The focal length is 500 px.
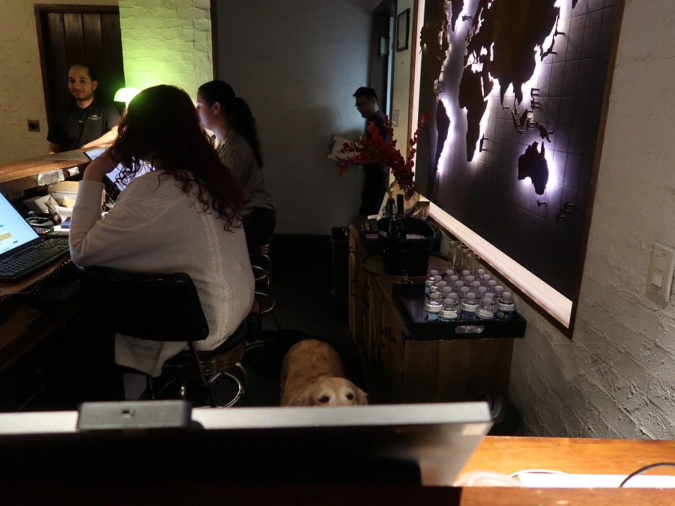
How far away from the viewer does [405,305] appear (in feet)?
6.32

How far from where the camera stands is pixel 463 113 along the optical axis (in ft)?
8.45

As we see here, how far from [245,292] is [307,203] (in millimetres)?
3630

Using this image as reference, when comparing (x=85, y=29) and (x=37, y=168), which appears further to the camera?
(x=85, y=29)

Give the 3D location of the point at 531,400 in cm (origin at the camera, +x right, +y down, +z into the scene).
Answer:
(69, 52, 177)

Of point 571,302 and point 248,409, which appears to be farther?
point 571,302

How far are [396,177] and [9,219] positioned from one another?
176cm

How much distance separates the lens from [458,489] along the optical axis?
640 millimetres

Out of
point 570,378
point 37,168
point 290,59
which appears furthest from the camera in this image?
point 290,59

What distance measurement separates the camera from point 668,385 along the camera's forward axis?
1.12 metres

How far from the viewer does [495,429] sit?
1820 millimetres

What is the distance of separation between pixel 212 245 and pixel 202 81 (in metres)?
2.70

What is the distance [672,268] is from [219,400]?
7.24ft

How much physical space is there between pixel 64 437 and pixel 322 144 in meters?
5.01

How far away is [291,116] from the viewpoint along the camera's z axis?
523 cm

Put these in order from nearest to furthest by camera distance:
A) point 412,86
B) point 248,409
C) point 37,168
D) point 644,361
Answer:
point 248,409
point 644,361
point 37,168
point 412,86

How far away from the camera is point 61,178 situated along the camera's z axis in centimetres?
267

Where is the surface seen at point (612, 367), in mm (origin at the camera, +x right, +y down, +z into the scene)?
(729, 303, 1318)

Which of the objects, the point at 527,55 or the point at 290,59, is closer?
the point at 527,55

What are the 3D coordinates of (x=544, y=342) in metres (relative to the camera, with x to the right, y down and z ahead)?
(0.69, 0.30, 1.65)

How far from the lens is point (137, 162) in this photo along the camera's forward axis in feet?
6.22

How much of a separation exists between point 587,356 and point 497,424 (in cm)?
50

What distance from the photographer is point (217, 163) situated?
1.91 m
